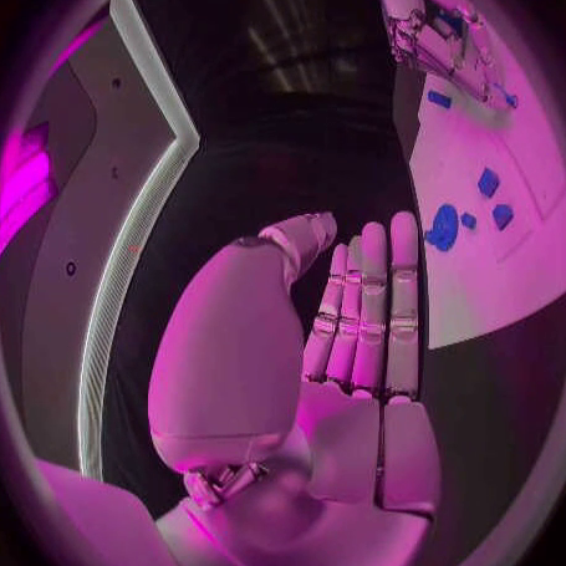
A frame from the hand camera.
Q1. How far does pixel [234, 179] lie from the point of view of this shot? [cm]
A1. About 109.3 centimeters.

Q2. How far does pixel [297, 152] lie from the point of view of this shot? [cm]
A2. About 96.8 centimeters.

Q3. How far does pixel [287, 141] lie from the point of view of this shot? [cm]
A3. About 103.8 centimeters.

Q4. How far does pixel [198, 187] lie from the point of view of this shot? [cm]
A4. About 125.3 centimeters.

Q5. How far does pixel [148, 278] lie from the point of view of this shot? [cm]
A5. About 112.0 centimeters.

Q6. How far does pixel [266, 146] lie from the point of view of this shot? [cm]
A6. About 109.9 centimeters.

